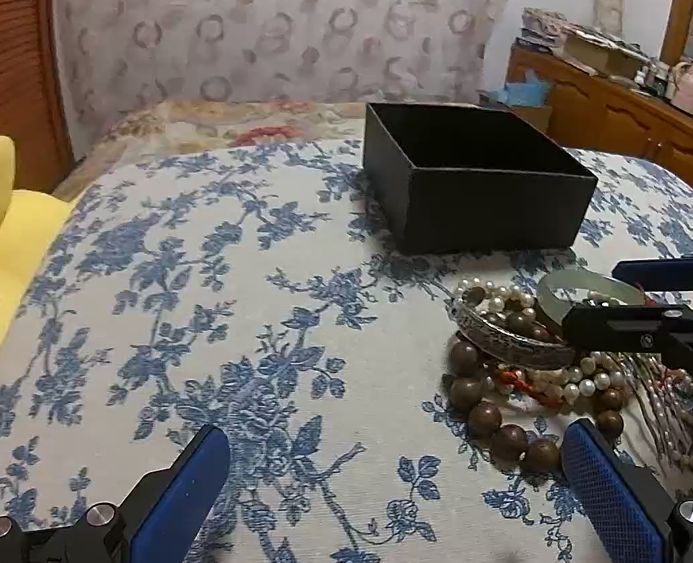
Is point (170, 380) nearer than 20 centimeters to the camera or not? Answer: Yes.
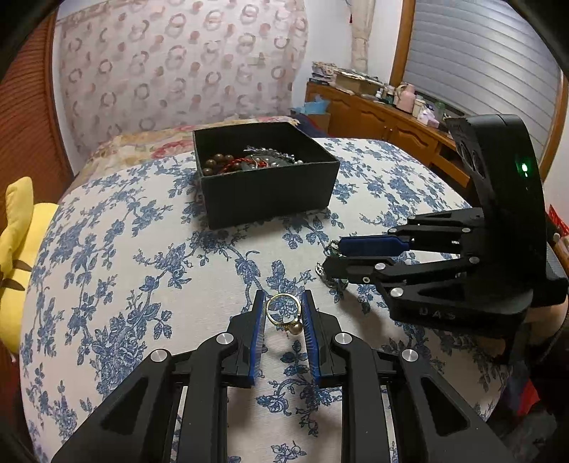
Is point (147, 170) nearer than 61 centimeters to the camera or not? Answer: Yes.
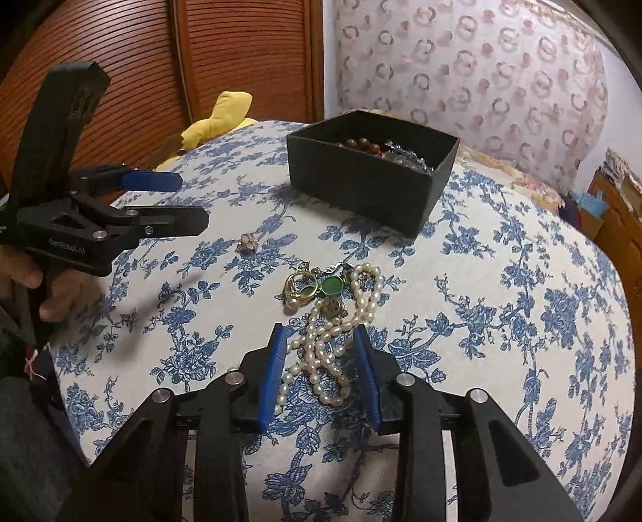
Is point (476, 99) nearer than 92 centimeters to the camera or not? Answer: No.
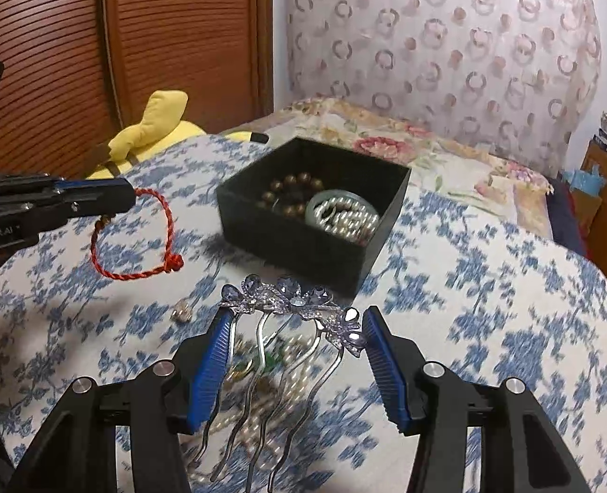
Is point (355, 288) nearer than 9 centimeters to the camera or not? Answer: No.
